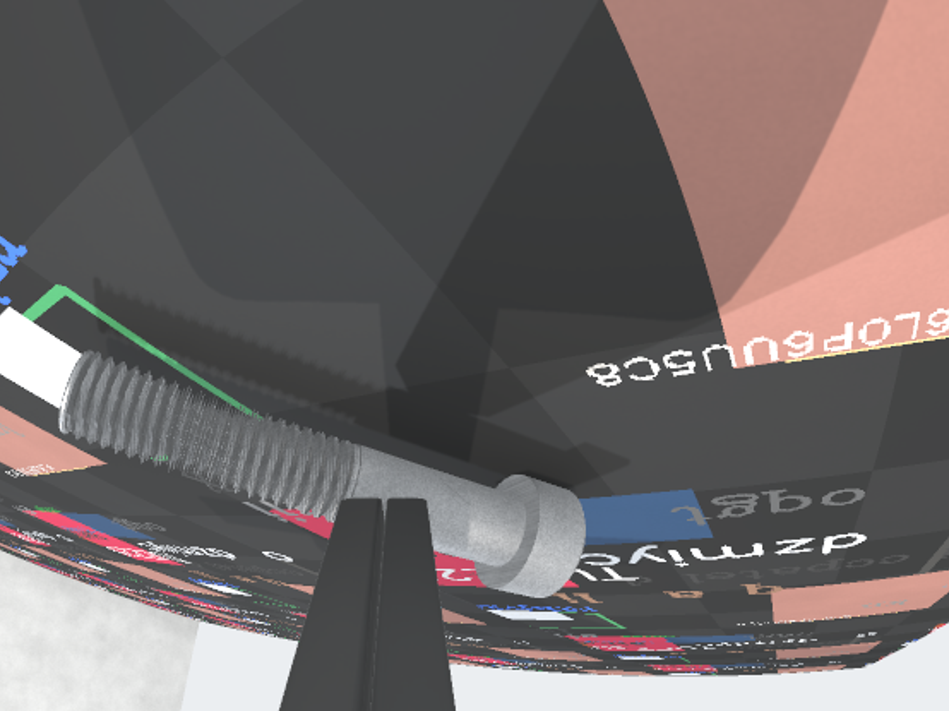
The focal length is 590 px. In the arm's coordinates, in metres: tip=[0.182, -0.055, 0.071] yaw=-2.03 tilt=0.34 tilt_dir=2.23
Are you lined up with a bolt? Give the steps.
Bolt: pixel (322, 473)
Spot straight below the gripper: (392, 496)
Error right in the picture: about -0.012 m
Error up in the picture: about 0.005 m
Picture right, in the arm's axes = (cos(yaw), sin(yaw)) = (cos(-2.03), sin(-2.03)) = (-0.443, -0.896)
Picture up, in the arm's axes = (-sin(yaw), cos(yaw)) = (0.896, -0.443)
Move = error right * picture right + error up * picture up = -0.012 * (-0.443, -0.896) + 0.005 * (0.896, -0.443) = (0.010, 0.009) m
Target = tip + move = (0.182, -0.055) + (0.010, 0.009) = (0.192, -0.046) m
Distance to move = sqrt(0.010^2 + 0.009^2) = 0.013 m
Lined up (within 0.02 m)? 0.013 < 0.02, so yes
